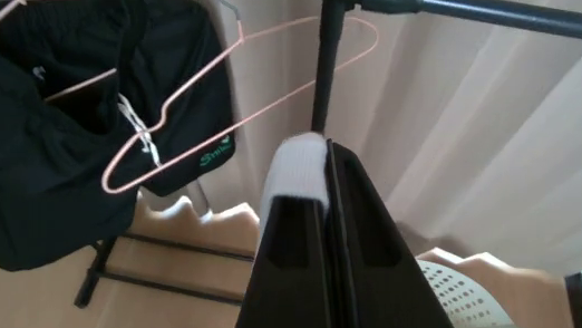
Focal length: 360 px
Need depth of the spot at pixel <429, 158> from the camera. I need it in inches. The spot at pixel <429, 158> sits about 35.9 inches away.
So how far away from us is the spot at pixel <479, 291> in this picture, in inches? Maybe 41.0 inches.
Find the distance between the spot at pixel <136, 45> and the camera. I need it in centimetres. Somewhere near 53.2 centimetres.
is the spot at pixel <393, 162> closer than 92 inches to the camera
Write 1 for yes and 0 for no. 1
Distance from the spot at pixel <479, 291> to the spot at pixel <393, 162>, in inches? About 19.1 inches apart.
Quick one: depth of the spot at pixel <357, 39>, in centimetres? 63.6 centimetres, roughly.
